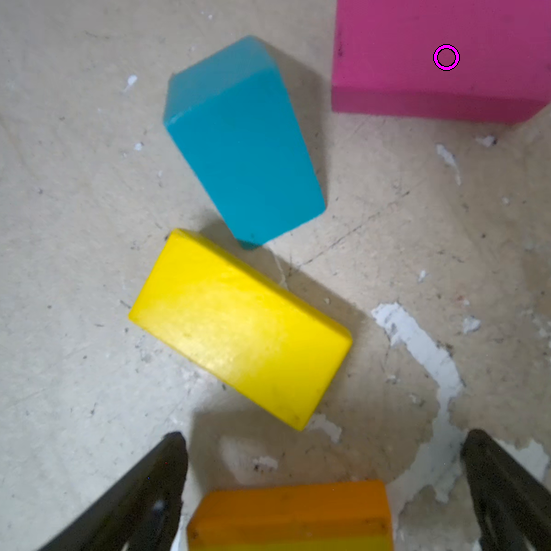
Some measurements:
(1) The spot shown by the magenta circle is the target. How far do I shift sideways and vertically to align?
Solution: 0.035 metres to the right, 0.099 metres up
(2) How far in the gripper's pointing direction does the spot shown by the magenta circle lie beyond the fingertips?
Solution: 0.038 metres
